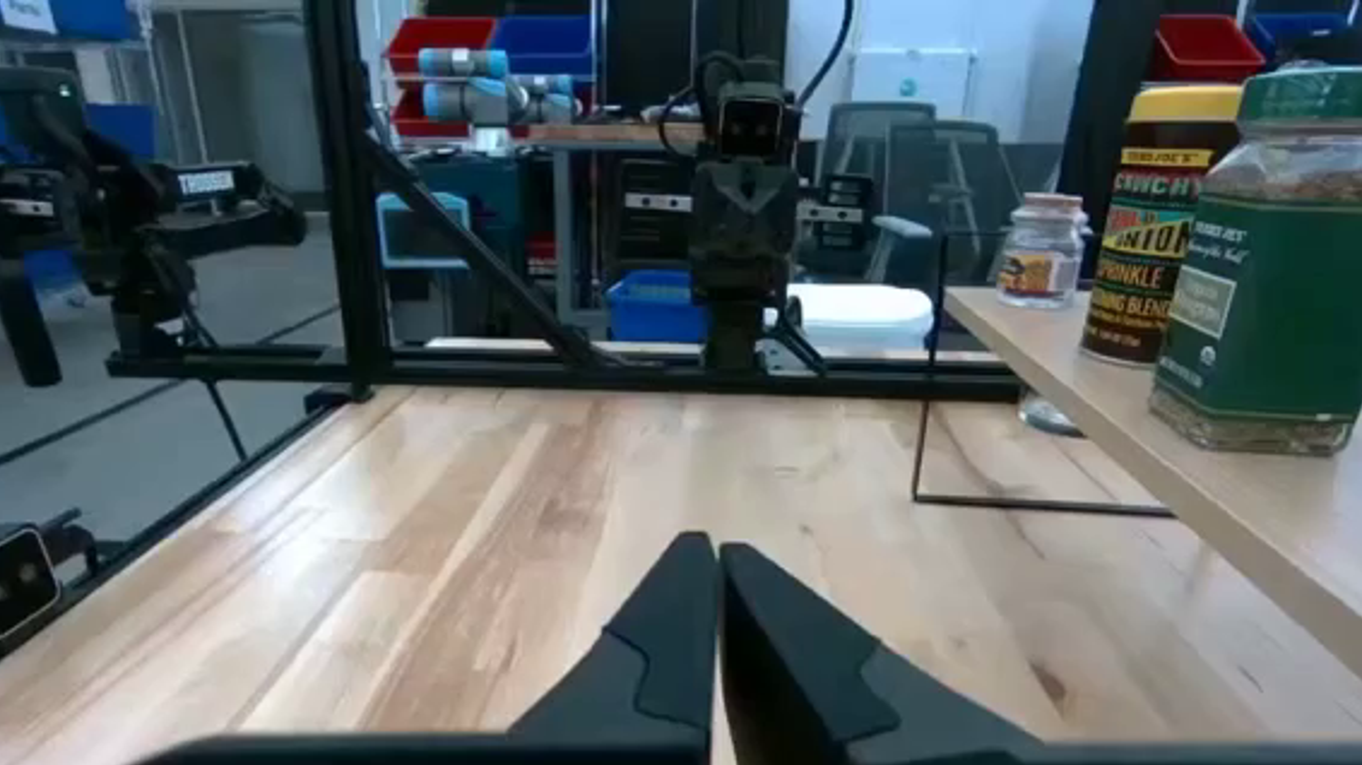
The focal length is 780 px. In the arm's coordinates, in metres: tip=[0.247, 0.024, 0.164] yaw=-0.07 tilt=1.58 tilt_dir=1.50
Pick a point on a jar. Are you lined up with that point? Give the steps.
Jar: at (1291, 287)
Spot straight below the gripper: below the picture
Gap right in the picture ≈ 0.173 m
Gap up in the picture ≈ 0.123 m
Picture right, in the arm's axes = (cos(yaw), sin(yaw)) = (cos(-0.07), sin(-0.07)) = (0.998, -0.070)
Picture up, in the arm's axes = (-sin(yaw), cos(yaw)) = (0.070, 0.998)
Move = gap right × picture right + gap up × picture up = 0.173 × (0.998, -0.070) + 0.123 × (0.070, 0.998) = (0.181, 0.111) m
Target = tip + move = (0.247, 0.024) + (0.181, 0.111) = (0.428, 0.135) m
Length of the move = √(0.181² + 0.111²) = 0.212 m
Lined up (within 0.02 m)? 0.212 ≥ 0.02, so no
